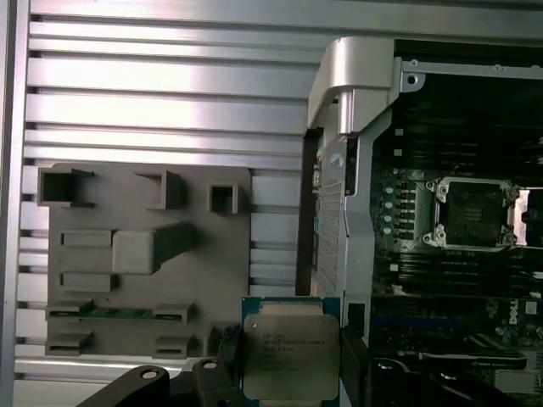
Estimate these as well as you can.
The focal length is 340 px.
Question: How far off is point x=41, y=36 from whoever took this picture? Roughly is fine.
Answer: approx. 37 centimetres

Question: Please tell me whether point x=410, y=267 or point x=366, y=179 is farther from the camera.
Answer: point x=410, y=267

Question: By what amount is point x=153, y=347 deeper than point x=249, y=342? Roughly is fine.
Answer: approx. 19 centimetres

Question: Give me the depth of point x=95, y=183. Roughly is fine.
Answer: approx. 36 centimetres

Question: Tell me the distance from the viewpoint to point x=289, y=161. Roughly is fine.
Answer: approx. 36 centimetres

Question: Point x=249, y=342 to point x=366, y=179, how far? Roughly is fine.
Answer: approx. 12 centimetres

